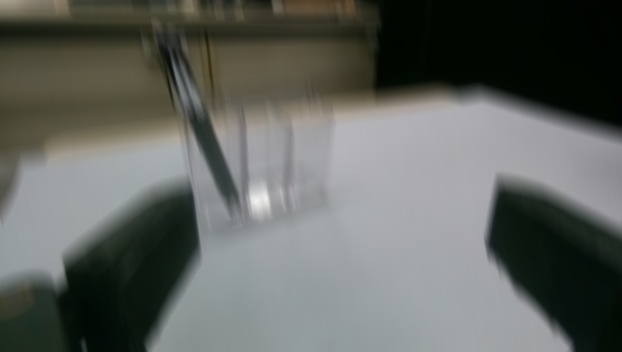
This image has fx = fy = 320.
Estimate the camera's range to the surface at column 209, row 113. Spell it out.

Nine inches.

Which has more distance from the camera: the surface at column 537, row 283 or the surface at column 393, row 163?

The surface at column 393, row 163.

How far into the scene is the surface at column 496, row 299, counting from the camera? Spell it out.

Nine inches.

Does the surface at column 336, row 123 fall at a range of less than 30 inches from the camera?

Yes.

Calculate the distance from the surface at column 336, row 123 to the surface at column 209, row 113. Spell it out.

Twelve inches.

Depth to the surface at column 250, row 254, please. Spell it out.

Ten inches.

